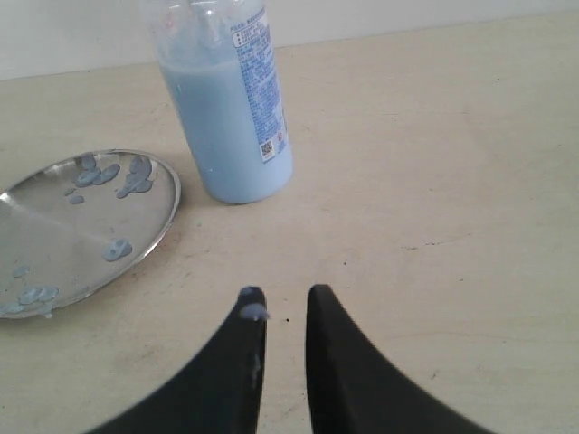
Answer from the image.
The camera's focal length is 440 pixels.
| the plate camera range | 39.2 centimetres |
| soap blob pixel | x=253, y=312 |
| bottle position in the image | x=232, y=126 |
